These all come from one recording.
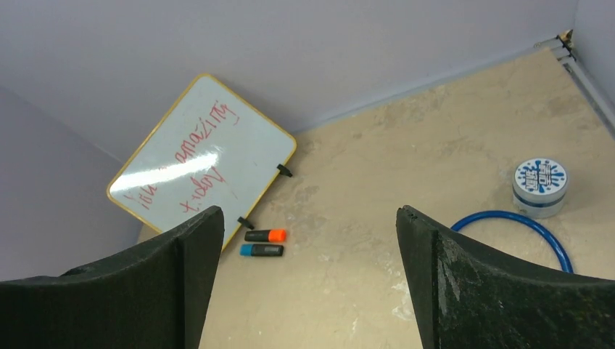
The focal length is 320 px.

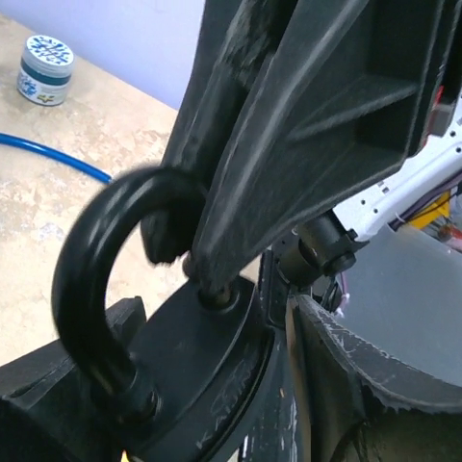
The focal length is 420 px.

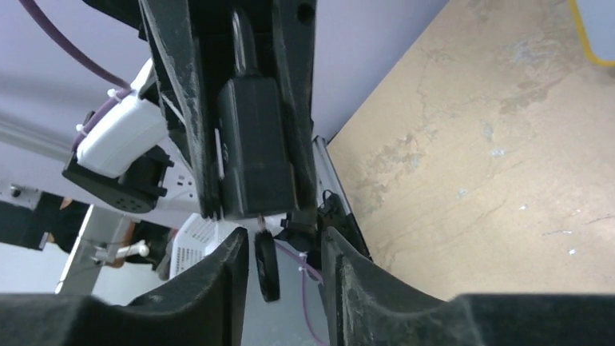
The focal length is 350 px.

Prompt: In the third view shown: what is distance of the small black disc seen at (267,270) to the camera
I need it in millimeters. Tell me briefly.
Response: Measured from the camera, the small black disc seen at (267,270) is 127 millimeters away.

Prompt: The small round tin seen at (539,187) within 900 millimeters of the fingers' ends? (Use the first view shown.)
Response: Yes.

